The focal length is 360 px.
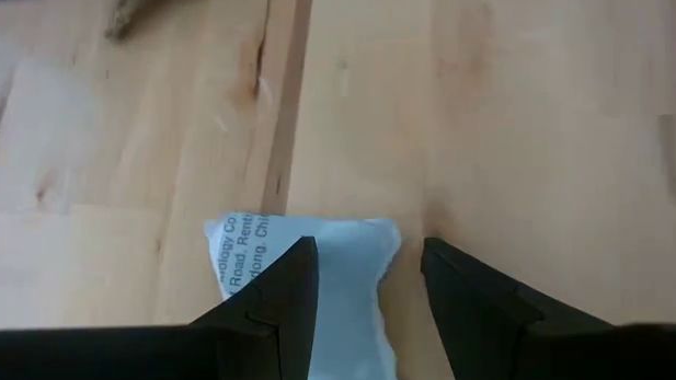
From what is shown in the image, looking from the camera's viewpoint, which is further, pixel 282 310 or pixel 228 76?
pixel 228 76

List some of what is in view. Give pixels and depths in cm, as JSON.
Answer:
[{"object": "flat white paper scrap", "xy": [342, 278], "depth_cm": 11.1}]

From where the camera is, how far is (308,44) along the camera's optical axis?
136 millimetres

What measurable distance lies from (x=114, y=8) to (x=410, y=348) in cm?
17.9

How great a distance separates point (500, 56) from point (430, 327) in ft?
0.310

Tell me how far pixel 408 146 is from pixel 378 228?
0.030 meters

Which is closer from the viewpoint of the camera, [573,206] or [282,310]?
[282,310]

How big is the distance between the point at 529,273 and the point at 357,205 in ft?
0.188

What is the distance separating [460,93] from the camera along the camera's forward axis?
12.2 centimetres

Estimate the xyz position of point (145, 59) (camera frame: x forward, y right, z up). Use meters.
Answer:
(0.147, -0.080, 0.054)

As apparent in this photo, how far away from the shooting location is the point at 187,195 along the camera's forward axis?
13.1cm

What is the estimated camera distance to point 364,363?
4.22 inches

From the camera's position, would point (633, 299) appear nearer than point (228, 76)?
Yes

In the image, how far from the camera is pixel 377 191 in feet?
0.394

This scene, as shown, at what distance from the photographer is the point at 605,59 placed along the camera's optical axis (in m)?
0.116

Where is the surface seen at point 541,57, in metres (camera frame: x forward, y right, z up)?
(0.120, 0.070, 0.045)

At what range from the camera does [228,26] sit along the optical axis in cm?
14.4

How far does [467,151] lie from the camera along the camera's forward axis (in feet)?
0.386
